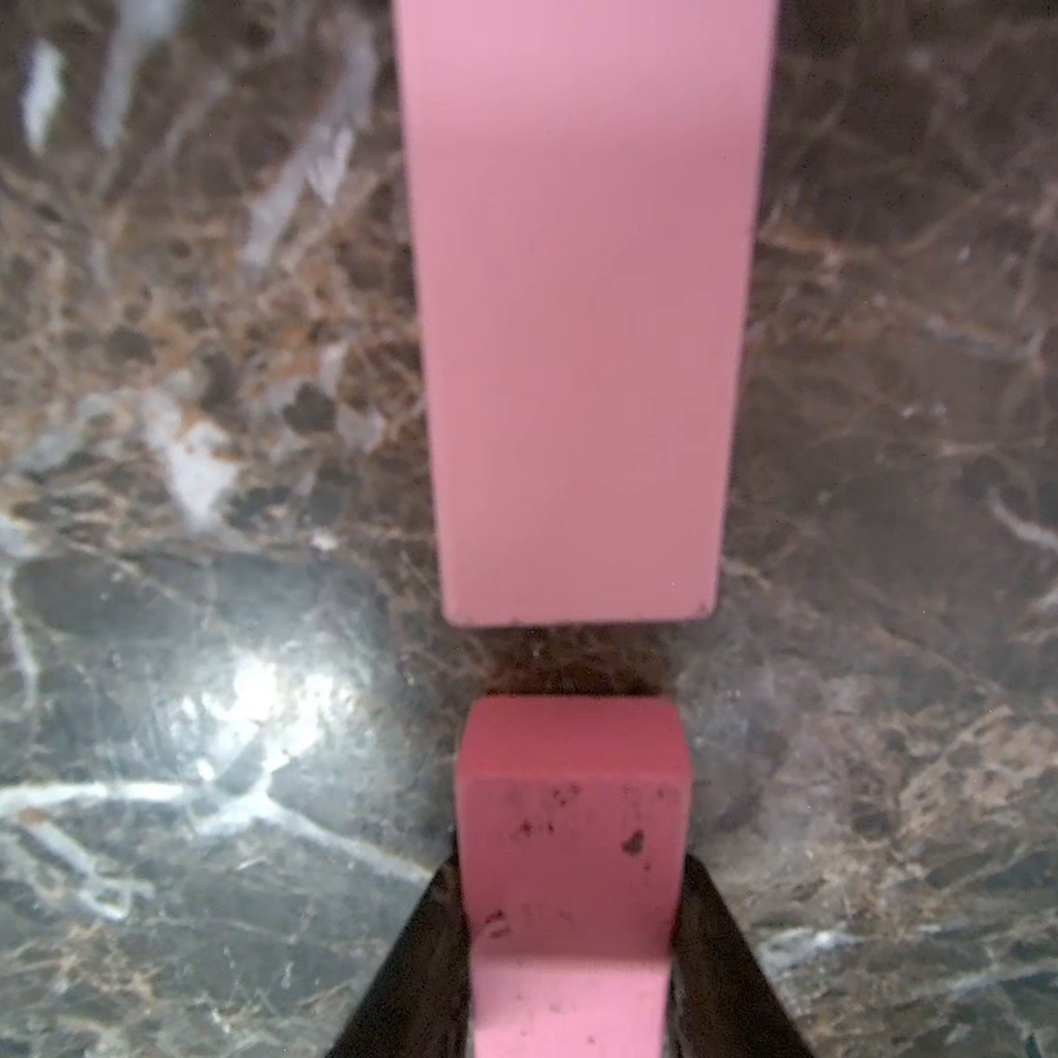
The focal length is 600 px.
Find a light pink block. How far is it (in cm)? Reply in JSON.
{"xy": [572, 805], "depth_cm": 7.3}
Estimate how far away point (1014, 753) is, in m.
0.10
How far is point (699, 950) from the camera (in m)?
0.07
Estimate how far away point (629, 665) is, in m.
0.08
